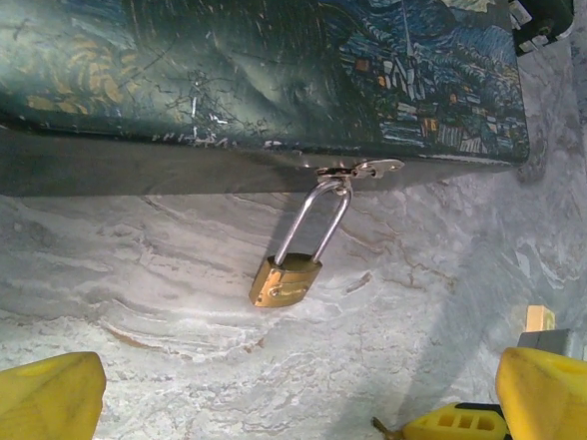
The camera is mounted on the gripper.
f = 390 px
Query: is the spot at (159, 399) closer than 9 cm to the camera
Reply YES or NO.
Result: NO
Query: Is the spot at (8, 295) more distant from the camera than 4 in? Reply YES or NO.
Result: YES
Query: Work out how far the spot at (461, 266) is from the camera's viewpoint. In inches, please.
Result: Its depth is about 12.4 in.
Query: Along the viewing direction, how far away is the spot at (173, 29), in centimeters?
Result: Depth: 9.3 cm.
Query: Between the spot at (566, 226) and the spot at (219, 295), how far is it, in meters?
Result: About 0.465 m, straight-line.
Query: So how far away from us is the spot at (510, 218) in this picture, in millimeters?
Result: 380 mm.
